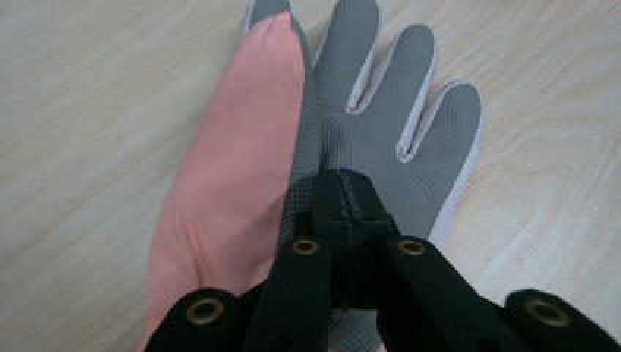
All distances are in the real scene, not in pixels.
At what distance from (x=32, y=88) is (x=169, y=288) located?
0.431 feet

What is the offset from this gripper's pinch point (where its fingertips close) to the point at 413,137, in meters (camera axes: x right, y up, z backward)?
(0.033, 0.024, -0.019)

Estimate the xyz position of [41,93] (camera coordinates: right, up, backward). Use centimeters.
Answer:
(-13.3, 4.1, -15.6)

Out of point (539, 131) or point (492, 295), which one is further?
point (539, 131)

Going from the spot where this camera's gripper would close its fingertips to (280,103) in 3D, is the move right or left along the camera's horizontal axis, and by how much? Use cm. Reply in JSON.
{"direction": "left", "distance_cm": 1.9}

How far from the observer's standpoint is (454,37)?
7.11 inches

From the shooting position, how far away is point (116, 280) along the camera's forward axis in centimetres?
13.2

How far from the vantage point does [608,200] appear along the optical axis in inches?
6.05

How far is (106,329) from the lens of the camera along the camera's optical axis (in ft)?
0.413

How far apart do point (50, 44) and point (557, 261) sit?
0.889ft

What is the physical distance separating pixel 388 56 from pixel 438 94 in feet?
0.093

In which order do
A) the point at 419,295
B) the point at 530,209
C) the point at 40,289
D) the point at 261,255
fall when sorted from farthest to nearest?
the point at 530,209, the point at 40,289, the point at 261,255, the point at 419,295

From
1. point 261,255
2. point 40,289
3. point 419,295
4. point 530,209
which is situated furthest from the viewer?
point 530,209

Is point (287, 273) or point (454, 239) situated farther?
point (454, 239)

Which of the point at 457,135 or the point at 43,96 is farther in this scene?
the point at 43,96

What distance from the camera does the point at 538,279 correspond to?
140mm

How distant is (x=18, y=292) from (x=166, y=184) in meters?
0.070

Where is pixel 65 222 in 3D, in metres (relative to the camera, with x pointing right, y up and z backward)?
(-0.107, -0.020, -0.138)

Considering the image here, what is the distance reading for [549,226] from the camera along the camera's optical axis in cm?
14.8

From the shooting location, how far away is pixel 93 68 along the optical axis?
0.531ft

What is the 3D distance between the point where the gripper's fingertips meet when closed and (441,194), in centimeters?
4.3

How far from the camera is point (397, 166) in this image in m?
0.123

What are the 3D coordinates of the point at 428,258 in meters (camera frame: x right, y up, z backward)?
(0.025, -0.018, -0.067)

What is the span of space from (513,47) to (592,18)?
5.8cm

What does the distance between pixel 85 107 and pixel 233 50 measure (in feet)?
0.257

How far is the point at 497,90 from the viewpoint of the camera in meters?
0.171

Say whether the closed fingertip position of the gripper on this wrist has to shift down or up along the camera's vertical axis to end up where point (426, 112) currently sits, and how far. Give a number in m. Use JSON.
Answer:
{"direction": "up", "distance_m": 0.035}
